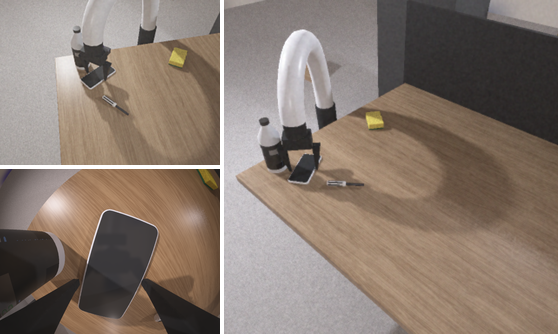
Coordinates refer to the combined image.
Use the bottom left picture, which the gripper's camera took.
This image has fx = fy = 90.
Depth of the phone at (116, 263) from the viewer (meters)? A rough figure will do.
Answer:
Depth: 0.10 m.
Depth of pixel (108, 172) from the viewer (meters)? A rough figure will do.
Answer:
Depth: 0.09 m.
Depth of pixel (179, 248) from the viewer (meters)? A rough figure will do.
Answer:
Depth: 0.10 m.
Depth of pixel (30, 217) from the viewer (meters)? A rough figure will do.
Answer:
Depth: 0.75 m.
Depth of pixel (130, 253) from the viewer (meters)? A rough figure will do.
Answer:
Depth: 0.10 m.
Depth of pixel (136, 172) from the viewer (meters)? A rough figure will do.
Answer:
Depth: 0.09 m.
